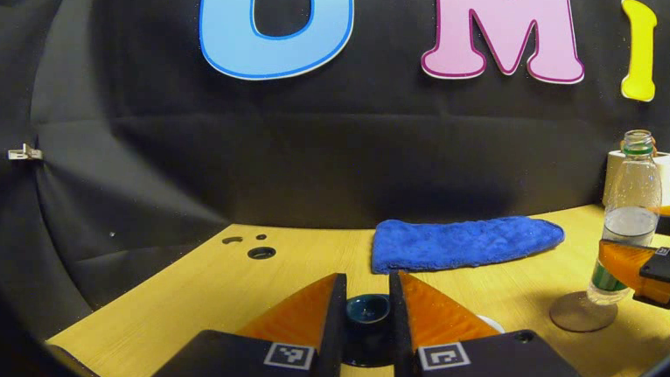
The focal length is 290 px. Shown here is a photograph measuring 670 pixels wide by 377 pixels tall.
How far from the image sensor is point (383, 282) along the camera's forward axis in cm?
38.9

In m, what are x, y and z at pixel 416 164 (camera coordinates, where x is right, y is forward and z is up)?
(0.145, 0.476, 0.045)

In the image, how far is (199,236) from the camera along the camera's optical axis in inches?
24.65

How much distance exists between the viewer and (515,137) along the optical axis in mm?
426

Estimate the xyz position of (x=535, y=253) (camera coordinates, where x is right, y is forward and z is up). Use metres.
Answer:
(0.339, 0.380, -0.146)

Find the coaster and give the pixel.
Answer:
[582, 312]

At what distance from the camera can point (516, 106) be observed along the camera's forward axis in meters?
0.40

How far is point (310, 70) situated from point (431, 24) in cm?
22.3

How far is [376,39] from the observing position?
38.2 cm

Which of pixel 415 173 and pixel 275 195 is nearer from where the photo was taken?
pixel 415 173

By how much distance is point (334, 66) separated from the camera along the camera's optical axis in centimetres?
40.7

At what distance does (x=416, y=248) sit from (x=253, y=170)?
0.34 metres

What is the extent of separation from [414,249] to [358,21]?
0.44 m

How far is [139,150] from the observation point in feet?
1.68

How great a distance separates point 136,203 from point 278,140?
407 millimetres

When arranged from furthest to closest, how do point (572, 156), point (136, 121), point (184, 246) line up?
point (184, 246), point (136, 121), point (572, 156)

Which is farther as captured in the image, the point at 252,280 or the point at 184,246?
the point at 184,246

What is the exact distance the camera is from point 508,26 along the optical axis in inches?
13.04

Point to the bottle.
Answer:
[624, 219]
